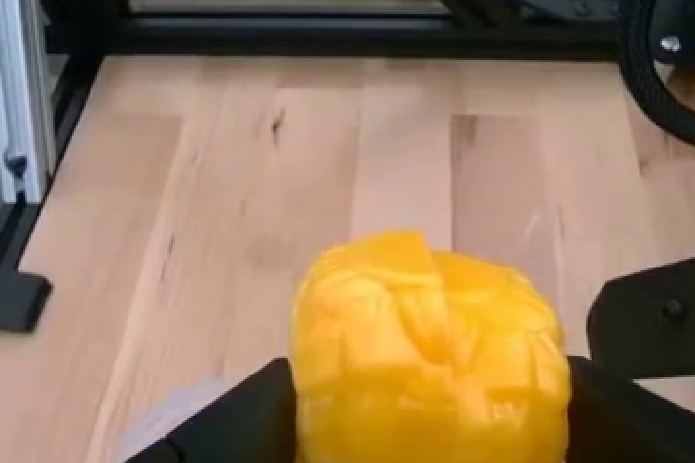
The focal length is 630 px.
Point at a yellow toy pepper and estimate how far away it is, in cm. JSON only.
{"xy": [429, 358], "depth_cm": 8.4}
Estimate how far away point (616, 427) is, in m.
0.086
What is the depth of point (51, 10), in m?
0.335
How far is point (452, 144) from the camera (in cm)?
32.4
